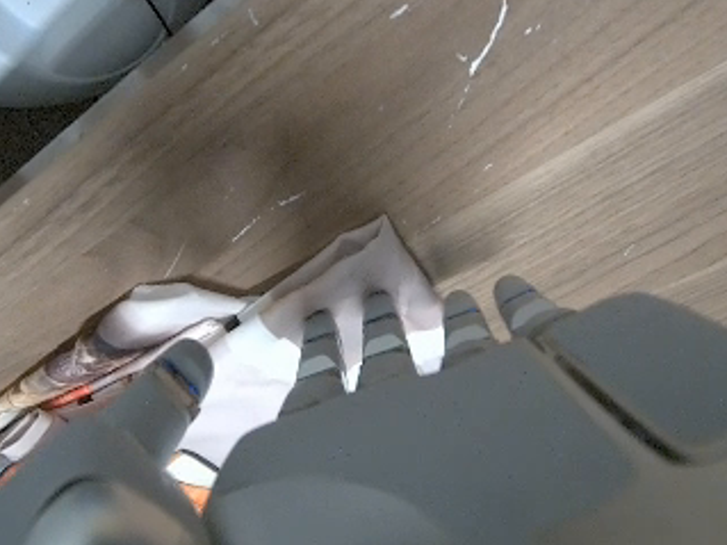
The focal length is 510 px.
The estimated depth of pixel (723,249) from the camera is 25.6 centimetres.
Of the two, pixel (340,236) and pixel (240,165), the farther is pixel (340,236).
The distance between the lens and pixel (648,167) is 21.3 centimetres.
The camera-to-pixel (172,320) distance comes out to 20.7 centimetres.
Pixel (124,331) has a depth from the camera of 20.4 centimetres.
